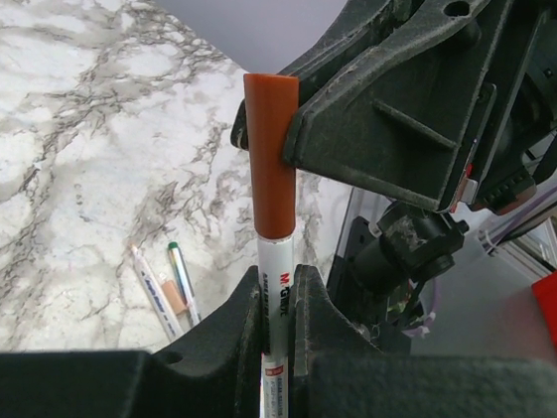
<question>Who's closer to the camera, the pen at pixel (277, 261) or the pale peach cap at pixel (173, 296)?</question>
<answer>The pen</answer>
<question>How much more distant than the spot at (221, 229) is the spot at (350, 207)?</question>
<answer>5.9 in</answer>
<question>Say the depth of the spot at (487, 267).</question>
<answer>29.0 in</answer>
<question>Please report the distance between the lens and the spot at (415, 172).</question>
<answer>5.9 in</answer>
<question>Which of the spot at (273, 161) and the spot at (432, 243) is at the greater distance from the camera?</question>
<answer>The spot at (432, 243)</answer>
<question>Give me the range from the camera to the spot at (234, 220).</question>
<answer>19.1 in</answer>
